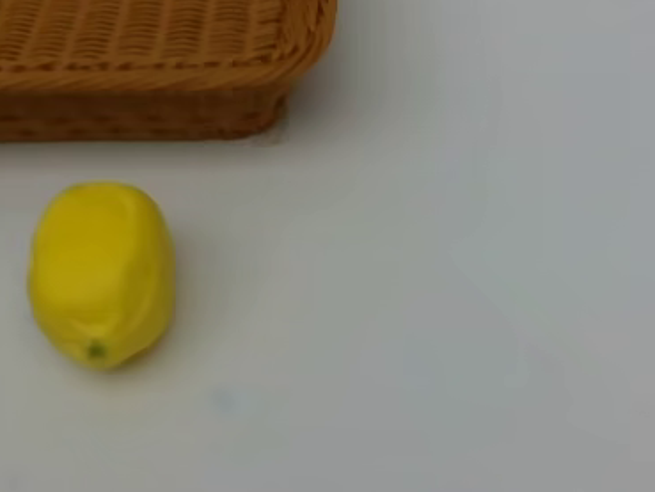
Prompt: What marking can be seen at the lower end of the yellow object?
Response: A small green spot

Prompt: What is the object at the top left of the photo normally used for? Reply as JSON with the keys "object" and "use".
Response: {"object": "basket", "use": "holding or carrying items"}

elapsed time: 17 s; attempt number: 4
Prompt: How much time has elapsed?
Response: The elapsed time is 17 s.

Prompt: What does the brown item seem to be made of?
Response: It seems to be made of woven wicker or a similar wicker-like material.

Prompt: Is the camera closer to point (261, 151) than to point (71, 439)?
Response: No.

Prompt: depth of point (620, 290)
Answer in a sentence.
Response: Point (620, 290) has a depth from the camera of 46.5 cm.

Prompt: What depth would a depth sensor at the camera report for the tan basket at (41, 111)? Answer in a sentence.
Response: The estimated depth of the tan basket at (41, 111) from the camera is 51.0 cm.

